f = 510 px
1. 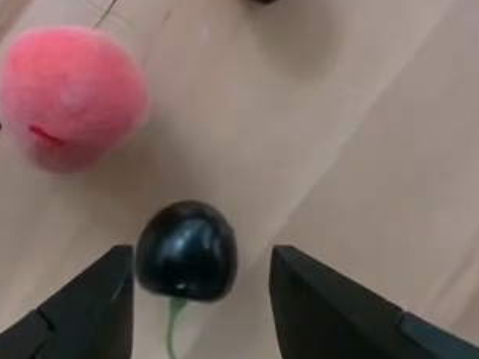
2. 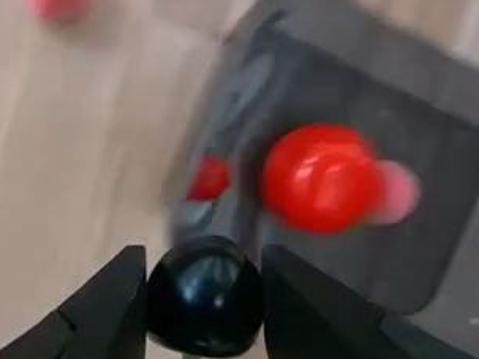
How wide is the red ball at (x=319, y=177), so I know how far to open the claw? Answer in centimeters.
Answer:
5.9 cm
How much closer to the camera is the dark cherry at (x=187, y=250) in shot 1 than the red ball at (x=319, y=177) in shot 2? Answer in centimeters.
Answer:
12.0 cm
